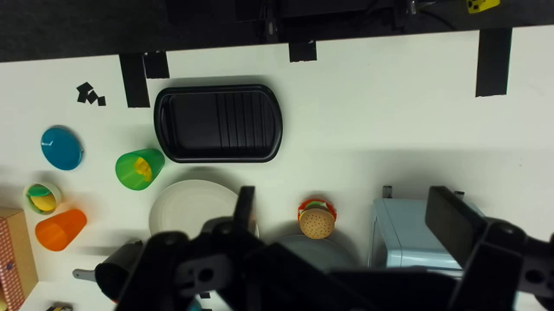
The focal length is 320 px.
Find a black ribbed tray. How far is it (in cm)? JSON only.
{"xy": [218, 122], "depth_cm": 63.9}
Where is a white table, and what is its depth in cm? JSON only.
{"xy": [403, 95], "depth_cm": 57.9}
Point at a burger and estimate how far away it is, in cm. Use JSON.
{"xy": [317, 222], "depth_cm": 61.9}
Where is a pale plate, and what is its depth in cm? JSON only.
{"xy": [194, 207], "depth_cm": 70.9}
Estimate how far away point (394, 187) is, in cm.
63.5
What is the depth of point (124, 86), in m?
0.647
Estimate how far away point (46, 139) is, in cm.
70.1
